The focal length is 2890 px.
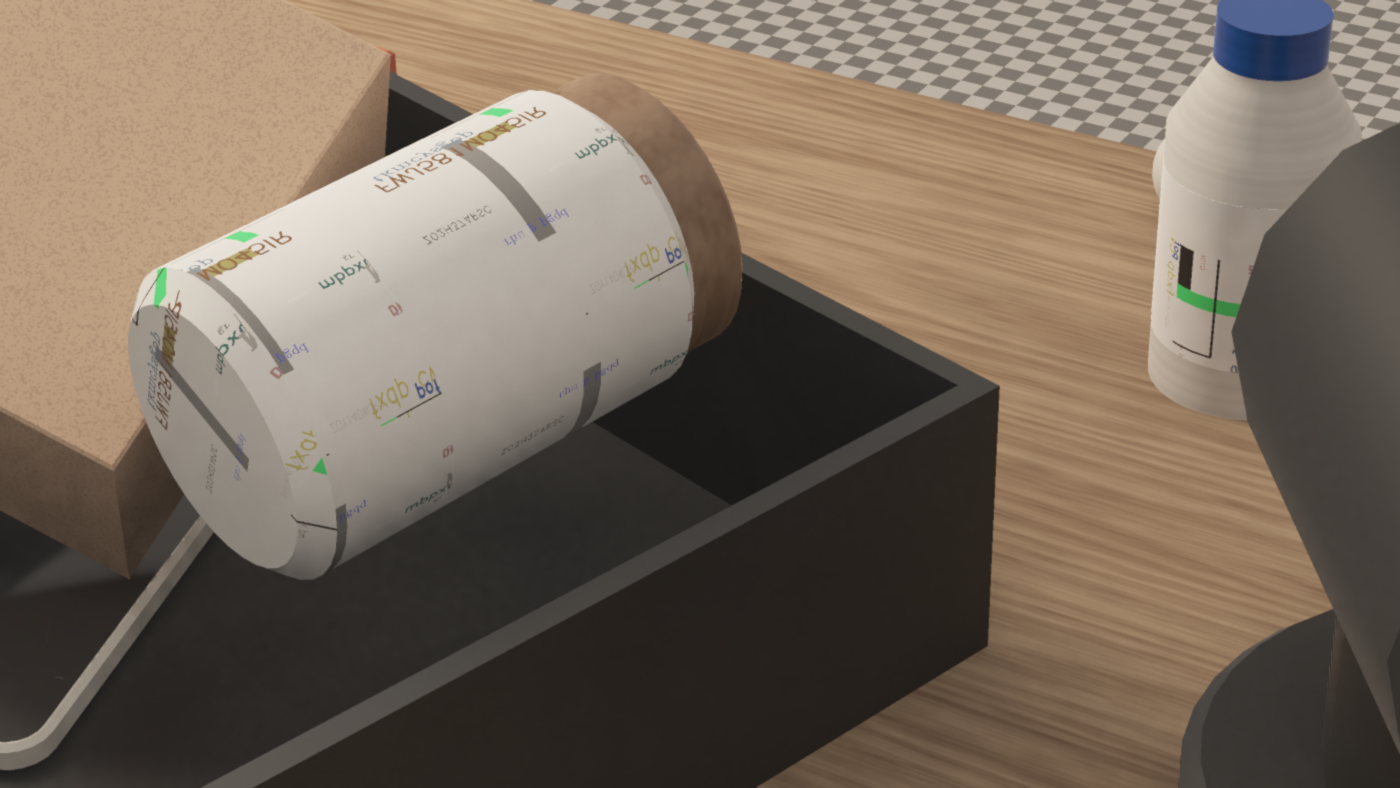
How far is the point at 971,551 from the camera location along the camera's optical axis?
0.69 metres

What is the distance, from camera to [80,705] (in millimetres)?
682

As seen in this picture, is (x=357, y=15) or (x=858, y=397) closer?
(x=858, y=397)

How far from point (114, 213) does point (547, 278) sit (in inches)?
4.54

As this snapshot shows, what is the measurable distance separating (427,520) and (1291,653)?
230mm

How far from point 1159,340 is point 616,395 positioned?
0.659ft

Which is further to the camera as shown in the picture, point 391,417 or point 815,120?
point 815,120

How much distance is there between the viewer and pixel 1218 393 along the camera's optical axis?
0.79 meters

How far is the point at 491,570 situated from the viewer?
732 millimetres

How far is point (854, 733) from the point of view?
0.68 meters

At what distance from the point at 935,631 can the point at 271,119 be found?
0.659 feet

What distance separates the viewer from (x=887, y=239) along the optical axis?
88.1 centimetres

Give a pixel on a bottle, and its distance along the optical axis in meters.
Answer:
(1237, 184), 0.755 meters

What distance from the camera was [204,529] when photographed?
74.0 cm

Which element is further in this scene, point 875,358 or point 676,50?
point 676,50

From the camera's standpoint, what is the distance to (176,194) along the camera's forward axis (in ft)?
2.24

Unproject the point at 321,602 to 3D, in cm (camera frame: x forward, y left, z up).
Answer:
(72.1, 9.4, -5.2)

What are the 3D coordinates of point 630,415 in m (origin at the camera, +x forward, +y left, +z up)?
(0.775, 0.019, -0.006)
